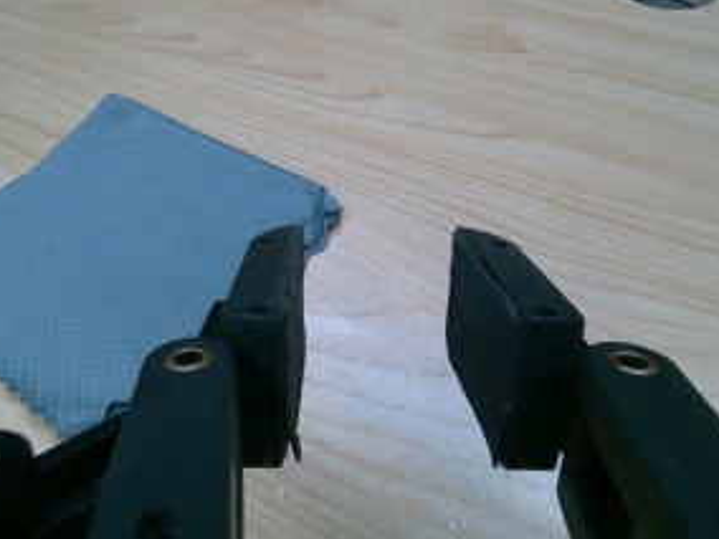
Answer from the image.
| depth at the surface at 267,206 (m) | 0.212 |
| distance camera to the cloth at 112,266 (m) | 0.200 |
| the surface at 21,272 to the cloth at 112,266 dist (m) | 0.036 |
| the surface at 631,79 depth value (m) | 0.251 |
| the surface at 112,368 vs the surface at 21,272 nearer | surface at 112,368 |
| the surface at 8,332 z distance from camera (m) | 0.185 |
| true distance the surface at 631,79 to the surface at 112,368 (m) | 0.246 |
